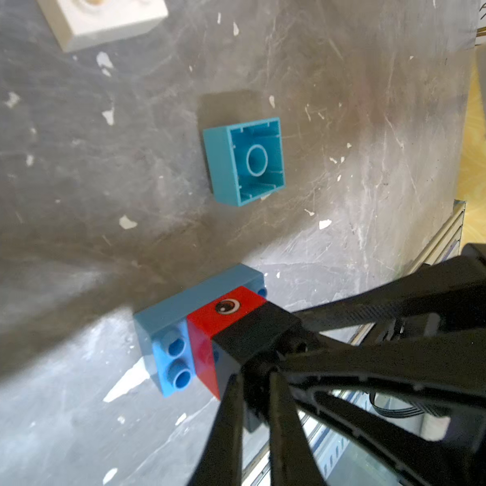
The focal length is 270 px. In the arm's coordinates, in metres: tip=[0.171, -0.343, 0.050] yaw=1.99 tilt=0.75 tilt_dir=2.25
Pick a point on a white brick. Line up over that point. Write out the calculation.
White brick: at (107, 21)
Going straight down, the gripper lands at: (216, 357)
Gap right in the picture ~ -0.020 m
Gap up in the picture ~ 0.108 m
Picture right, in the arm's axes = (cos(yaw), sin(yaw)) = (cos(1.99), sin(1.99)) = (-0.407, 0.913)
Picture up, in the arm's axes = (-sin(yaw), cos(yaw)) = (-0.913, -0.407)
Move = gap right * picture right + gap up * picture up = -0.020 * (-0.407, 0.913) + 0.108 * (-0.913, -0.407) = (-0.090, -0.062) m
New position = tip + move = (0.171, -0.343) + (-0.090, -0.062) = (0.081, -0.405) m
Distance to move = sqrt((-0.090)**2 + (-0.062)**2) = 0.109 m
Already lined up (within 0.02 m)? 0.109 >= 0.02, so no
